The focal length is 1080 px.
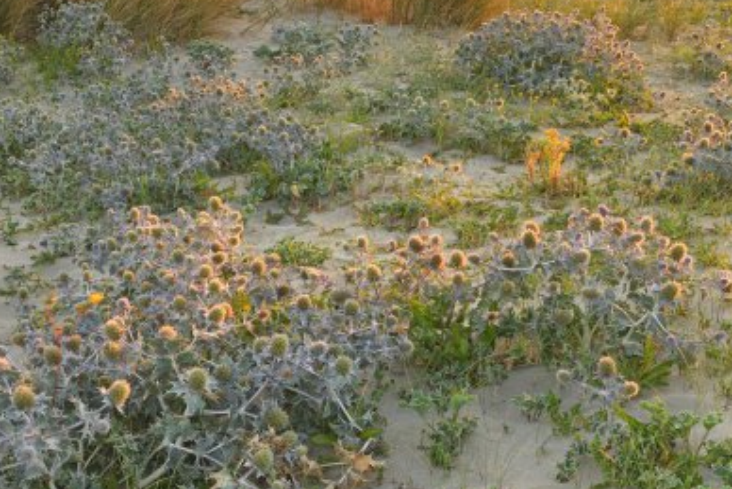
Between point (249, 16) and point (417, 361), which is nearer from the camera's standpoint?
point (417, 361)

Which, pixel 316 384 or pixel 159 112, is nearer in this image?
pixel 316 384

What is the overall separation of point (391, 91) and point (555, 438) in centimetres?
407

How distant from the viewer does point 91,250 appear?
4445 millimetres

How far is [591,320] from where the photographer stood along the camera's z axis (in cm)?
376

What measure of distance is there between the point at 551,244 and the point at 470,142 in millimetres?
2441

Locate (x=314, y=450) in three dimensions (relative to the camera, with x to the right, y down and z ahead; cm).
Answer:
(-16, 64, 340)

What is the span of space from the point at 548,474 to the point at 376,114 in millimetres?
4019

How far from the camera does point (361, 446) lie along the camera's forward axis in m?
3.37

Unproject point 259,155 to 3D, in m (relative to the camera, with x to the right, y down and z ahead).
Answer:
(-0.60, -0.50, 5.99)

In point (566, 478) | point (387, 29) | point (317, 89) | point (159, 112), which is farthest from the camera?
point (387, 29)

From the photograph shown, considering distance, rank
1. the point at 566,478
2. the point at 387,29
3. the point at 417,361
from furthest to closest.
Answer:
the point at 387,29, the point at 417,361, the point at 566,478

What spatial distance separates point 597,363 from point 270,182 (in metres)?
2.41

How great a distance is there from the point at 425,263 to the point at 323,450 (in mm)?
800

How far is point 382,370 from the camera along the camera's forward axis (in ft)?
12.1

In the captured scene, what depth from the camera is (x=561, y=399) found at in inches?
144

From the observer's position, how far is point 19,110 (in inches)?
253

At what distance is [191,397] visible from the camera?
3096 mm

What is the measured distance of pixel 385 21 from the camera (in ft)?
32.1

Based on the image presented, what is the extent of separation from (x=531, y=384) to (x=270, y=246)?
1.59 meters

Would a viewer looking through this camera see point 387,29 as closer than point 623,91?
No

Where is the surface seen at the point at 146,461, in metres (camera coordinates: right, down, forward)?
(-0.64, 0.63, 3.12)

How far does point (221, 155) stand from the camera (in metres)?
6.00
